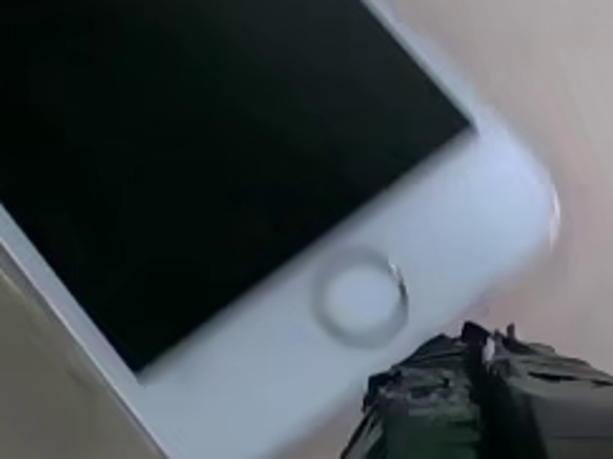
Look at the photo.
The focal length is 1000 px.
To put the round home button at the white smartphone, which way in the frame must it move? Answer with up or down. up
From this view, does the round home button appear wider than 0.8 inches? no
